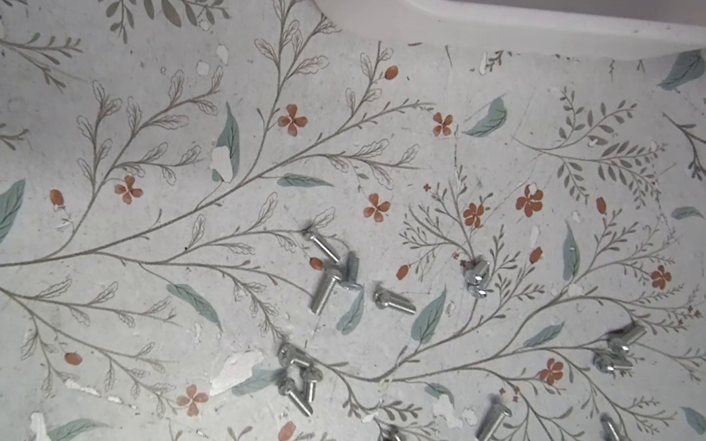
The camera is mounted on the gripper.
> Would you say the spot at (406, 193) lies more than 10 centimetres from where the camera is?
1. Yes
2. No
1
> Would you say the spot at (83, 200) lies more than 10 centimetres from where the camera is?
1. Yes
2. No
1
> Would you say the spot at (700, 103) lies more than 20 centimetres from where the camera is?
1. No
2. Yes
2
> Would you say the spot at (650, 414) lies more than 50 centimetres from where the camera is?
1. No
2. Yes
1
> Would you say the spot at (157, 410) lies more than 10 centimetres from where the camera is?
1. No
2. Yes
2
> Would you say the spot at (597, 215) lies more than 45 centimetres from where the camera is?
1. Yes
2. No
2
